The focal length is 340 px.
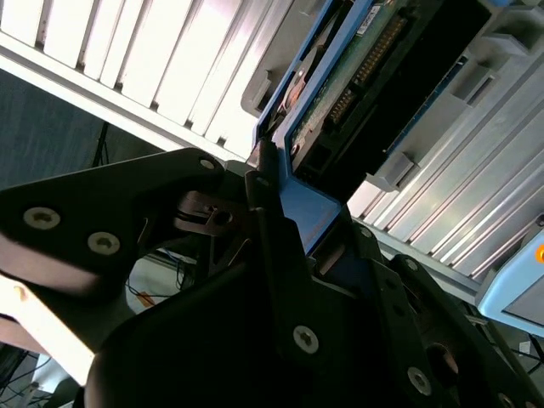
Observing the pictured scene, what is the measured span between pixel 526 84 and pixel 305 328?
0.405 metres

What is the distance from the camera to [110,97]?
35.2 centimetres

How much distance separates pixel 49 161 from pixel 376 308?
147.2 cm

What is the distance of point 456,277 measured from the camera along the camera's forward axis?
1.577ft

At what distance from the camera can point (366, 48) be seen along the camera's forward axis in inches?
4.50

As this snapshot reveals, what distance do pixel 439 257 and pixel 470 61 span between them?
10.06 inches

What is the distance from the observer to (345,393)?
0.214ft

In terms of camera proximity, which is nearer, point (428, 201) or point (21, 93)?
point (428, 201)

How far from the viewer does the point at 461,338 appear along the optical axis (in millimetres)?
97

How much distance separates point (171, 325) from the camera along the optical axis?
0.062 meters

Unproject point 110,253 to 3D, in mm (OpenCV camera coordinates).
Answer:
(-33, 10, 68)

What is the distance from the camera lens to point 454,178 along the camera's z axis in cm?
40.0

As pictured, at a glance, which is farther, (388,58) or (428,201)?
(428,201)

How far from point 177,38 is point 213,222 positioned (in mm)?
282

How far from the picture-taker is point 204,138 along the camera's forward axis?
1.233 ft

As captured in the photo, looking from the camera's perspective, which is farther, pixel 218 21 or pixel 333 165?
pixel 218 21

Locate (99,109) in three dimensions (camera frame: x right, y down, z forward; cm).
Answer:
(-18.4, -9.9, 35.8)

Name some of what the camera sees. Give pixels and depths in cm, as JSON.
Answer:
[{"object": "green circuit board", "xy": [340, 82], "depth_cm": 12.6}]
